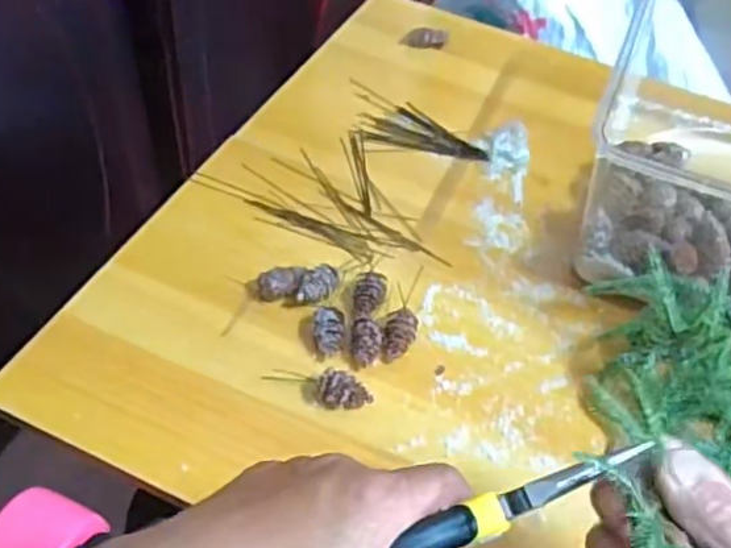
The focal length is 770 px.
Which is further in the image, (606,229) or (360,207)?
(360,207)

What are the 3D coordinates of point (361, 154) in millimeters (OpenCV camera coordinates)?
(-3, -101, 651)

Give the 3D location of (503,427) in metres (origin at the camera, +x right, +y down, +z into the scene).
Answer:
(0.089, 0.099, 0.491)

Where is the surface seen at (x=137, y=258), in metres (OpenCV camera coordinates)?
(-0.163, -0.011, 0.551)

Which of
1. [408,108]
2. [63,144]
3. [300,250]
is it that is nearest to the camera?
[300,250]

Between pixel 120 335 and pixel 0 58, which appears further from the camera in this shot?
pixel 0 58

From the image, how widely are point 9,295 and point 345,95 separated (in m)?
0.448

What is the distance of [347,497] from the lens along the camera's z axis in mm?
289

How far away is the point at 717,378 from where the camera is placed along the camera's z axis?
478 mm

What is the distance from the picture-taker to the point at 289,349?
0.514 meters

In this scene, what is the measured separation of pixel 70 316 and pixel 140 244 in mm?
77

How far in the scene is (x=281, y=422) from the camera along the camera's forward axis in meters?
0.482

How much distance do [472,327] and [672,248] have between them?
14.8 cm

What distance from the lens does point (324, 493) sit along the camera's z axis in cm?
29.4

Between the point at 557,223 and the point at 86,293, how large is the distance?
0.360 meters

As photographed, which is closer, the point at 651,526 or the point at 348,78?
the point at 651,526

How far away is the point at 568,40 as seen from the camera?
0.913m

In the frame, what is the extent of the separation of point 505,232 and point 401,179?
3.82 inches

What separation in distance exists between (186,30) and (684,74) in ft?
1.915

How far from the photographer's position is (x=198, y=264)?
55.6cm

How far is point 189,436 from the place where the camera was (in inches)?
18.48

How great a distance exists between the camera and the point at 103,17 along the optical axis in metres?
0.805

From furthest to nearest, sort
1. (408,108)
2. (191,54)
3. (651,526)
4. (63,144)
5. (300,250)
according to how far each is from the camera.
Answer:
(191,54) → (63,144) → (408,108) → (300,250) → (651,526)
